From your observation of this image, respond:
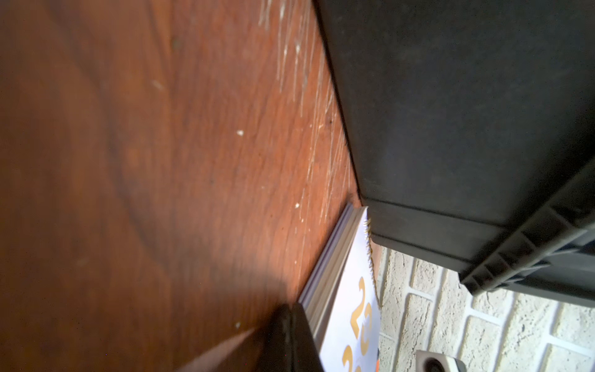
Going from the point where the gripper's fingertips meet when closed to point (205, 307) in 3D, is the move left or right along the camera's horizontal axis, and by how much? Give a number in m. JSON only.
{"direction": "left", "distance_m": 0.025}

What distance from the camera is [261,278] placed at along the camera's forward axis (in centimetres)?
7.7

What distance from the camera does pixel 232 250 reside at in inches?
2.48

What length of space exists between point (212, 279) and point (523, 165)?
0.122 m

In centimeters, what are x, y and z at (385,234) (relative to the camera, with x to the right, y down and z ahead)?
(8.8, 4.3, 20.2)

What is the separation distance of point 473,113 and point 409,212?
0.087m

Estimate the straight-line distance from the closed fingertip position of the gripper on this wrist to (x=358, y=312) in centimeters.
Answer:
6.5

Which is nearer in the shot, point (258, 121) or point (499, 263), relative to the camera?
point (258, 121)

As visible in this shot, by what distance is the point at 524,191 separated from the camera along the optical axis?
93 mm

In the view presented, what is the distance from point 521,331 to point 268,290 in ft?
1.554

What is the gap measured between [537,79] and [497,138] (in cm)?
2.4

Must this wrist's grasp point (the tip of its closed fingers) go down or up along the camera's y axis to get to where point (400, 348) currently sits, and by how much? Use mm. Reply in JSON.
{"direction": "down", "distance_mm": 250}

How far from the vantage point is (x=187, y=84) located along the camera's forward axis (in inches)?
1.76

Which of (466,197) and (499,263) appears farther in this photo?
(499,263)

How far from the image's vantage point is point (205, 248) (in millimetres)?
55

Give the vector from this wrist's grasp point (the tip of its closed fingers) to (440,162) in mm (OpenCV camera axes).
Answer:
(71, -62, 6)

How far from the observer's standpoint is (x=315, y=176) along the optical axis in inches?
3.94

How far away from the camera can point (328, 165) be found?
0.111 meters

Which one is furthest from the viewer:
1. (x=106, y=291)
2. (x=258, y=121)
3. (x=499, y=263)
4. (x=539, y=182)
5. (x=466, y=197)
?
(x=499, y=263)

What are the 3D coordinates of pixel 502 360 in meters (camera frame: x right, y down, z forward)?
(0.342, 0.265, 0.339)

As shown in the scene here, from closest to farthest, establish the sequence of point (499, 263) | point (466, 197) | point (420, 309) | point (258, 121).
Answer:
point (258, 121) < point (466, 197) < point (499, 263) < point (420, 309)

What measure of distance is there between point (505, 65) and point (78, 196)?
0.350 ft

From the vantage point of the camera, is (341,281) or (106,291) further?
(341,281)

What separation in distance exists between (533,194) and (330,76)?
0.103 meters

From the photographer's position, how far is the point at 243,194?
0.207ft

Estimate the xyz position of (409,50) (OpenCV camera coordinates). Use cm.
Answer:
(3.9, -4.3, 7.0)

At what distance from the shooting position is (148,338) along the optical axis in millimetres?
46
